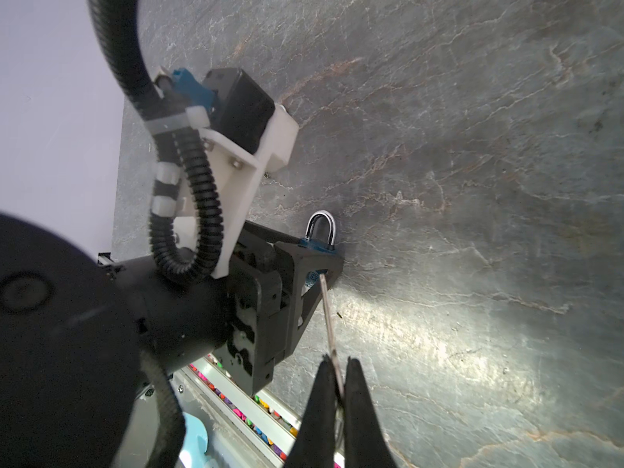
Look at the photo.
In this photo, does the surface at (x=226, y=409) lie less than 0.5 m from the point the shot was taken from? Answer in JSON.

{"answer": true}

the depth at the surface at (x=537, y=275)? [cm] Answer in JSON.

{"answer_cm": 13.4}

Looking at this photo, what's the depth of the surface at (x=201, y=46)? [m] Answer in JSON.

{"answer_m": 0.382}

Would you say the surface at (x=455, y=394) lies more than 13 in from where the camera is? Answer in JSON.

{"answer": false}

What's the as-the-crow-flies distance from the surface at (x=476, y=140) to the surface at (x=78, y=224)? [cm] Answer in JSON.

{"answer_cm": 76.1}

